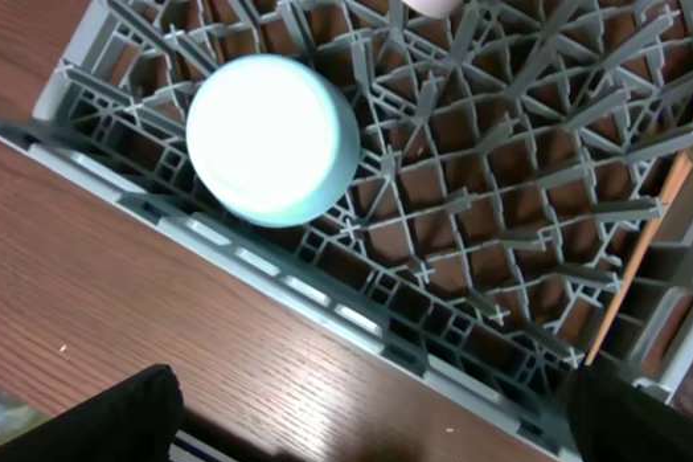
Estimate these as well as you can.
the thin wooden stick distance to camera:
33 centimetres
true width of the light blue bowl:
11 centimetres
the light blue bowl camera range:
27 centimetres
